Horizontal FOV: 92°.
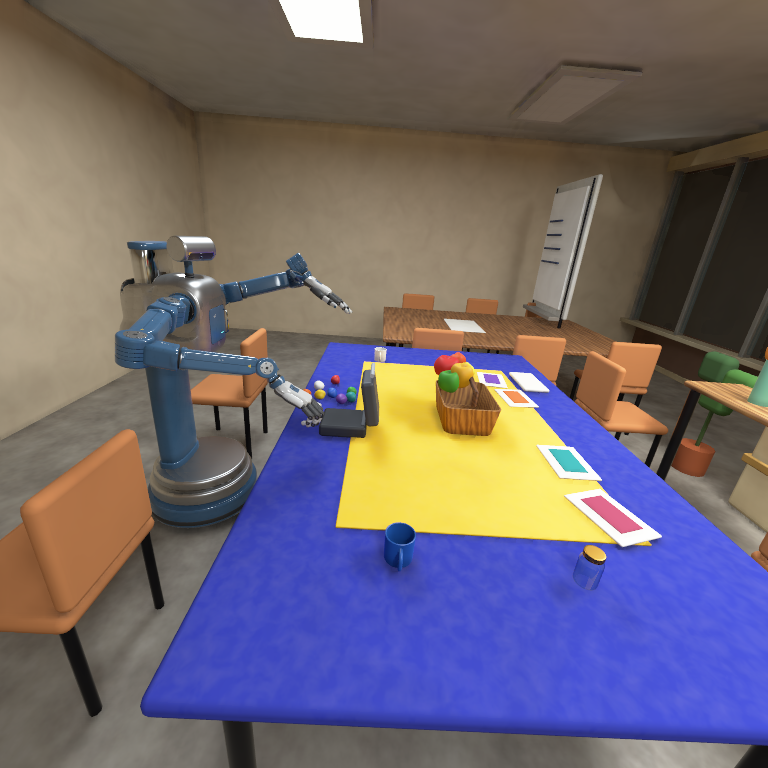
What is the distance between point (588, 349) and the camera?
3.63m

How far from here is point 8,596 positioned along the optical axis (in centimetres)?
115.8

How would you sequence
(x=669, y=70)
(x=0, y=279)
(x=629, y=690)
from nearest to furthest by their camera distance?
1. (x=629, y=690)
2. (x=0, y=279)
3. (x=669, y=70)

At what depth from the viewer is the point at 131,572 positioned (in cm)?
183.0

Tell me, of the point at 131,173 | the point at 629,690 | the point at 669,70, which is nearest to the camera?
the point at 629,690

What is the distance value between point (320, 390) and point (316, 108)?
435.9cm

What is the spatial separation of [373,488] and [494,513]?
1.445 feet

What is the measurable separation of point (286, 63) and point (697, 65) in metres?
3.46

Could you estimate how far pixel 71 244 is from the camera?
3.30 meters

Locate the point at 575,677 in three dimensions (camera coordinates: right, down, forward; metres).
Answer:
(0.428, 0.656, 0.830)

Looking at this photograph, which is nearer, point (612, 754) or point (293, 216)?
point (612, 754)

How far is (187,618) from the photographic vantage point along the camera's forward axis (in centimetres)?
89.3

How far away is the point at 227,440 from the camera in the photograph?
2454mm

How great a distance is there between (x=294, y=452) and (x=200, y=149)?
5.70 m

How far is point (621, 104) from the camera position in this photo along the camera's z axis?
381.0 cm

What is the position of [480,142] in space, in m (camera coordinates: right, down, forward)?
(1.375, -3.440, 5.287)

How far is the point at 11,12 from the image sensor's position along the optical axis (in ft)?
8.72

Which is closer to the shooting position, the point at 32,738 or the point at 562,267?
the point at 32,738

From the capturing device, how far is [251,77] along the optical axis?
384.2 centimetres

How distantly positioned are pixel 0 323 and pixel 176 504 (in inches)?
83.40

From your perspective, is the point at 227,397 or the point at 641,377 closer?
the point at 227,397

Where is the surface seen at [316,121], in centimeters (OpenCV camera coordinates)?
(-94.6, -367.8, 520.1)

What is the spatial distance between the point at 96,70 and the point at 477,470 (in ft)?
15.96
